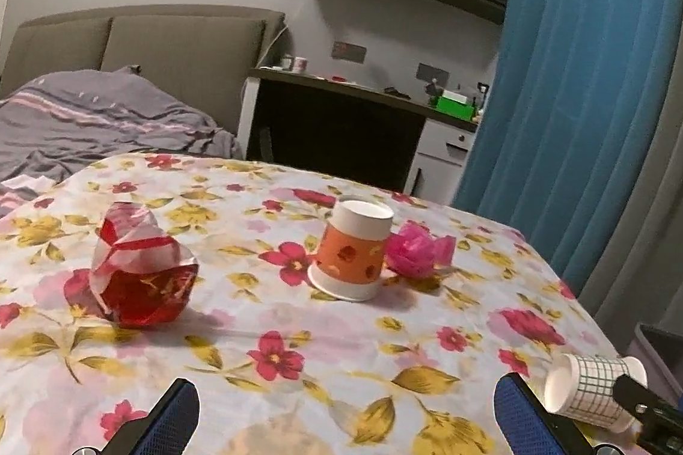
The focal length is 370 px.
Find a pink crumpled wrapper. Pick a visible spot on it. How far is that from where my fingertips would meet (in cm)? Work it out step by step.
Where the fingertips would meet: pixel (345, 376), depth: about 13.1 cm
Pink crumpled wrapper: pixel (418, 252), depth: about 35.9 cm
Ahead = object depth - fingertip depth = 35.9 - 13.1 = 22.8 cm
Right of the fingertips: about 7.2 cm
Down from the fingertips: about -6.3 cm
Distance = sqrt(ahead^2 + right^2 + down^2) = sqrt(22.8^2 + 7.2^2 + (-6.3)^2) = 24.7 cm
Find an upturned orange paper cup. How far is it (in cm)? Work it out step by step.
Pixel: (355, 258)
Edge pixels: (319, 243), (384, 255)
Size in the image = sqrt((384 - 319)^2 + (255 - 243)^2) = 66 px
Real size: about 5.9 cm
Depth = focal length * real size / size in the image = 370 * 5.9 / 66 = 33.1 cm
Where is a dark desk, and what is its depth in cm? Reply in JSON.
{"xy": [346, 132], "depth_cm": 150.3}
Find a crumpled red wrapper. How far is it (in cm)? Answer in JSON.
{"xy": [138, 273], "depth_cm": 20.9}
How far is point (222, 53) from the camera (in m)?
1.374
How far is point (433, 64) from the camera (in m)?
1.654
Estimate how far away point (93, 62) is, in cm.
131.4
